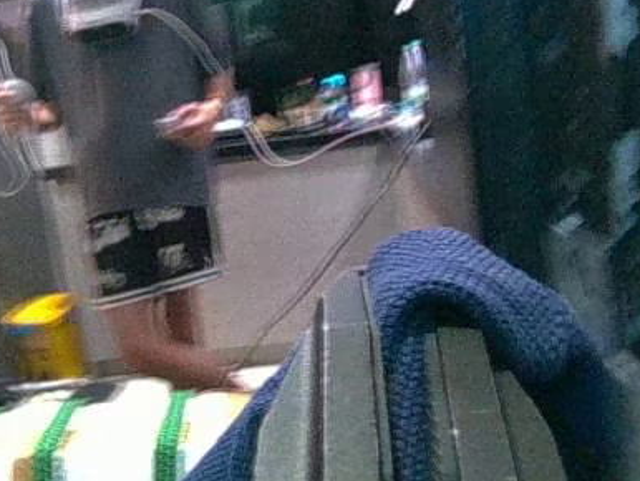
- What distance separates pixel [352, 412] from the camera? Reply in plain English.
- It's roughly 7.4cm from the lens.
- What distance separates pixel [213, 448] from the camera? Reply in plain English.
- It's roughly 10.6cm from the lens.
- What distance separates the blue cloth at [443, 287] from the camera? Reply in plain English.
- It's roughly 8.4cm from the lens.
